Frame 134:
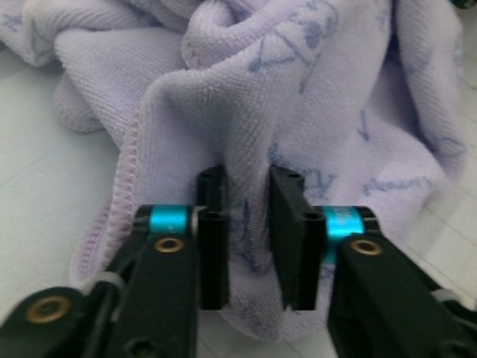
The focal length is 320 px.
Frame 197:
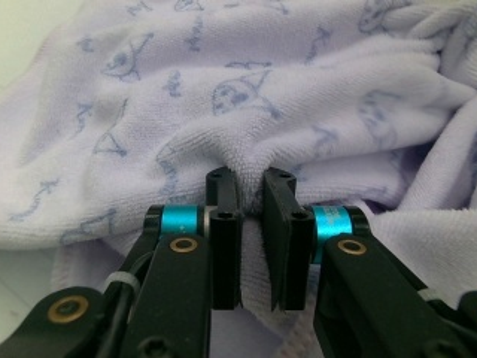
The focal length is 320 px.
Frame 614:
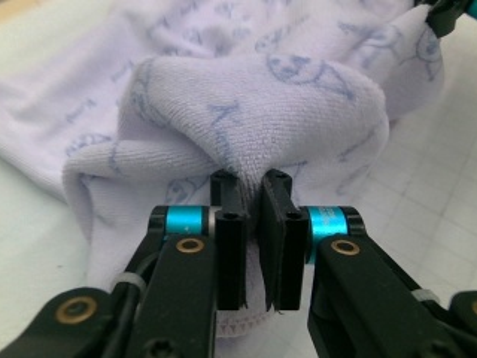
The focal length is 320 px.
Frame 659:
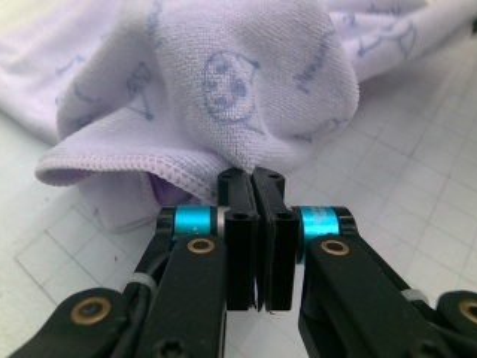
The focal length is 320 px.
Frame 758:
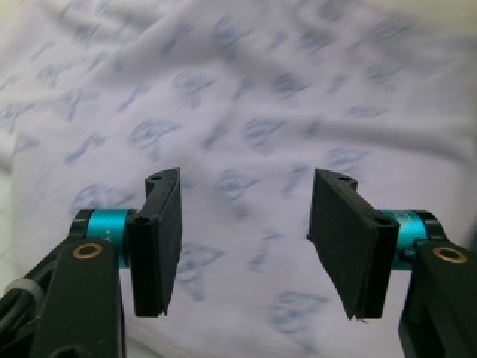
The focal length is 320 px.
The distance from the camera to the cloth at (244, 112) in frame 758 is 24.7 cm.
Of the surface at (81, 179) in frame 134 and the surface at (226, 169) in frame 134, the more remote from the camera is the surface at (81, 179) in frame 134.
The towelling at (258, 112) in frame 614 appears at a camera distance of 11.6 cm.
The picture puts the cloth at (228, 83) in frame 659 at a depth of 11.8 cm.
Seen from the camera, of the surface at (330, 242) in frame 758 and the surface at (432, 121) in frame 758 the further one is the surface at (432, 121) in frame 758.
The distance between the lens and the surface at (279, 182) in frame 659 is 10.4 cm.
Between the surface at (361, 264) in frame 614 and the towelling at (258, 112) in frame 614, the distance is 6.6 cm.
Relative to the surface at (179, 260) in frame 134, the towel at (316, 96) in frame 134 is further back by 3.4 cm.
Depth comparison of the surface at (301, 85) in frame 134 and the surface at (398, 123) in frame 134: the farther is the surface at (398, 123) in frame 134.
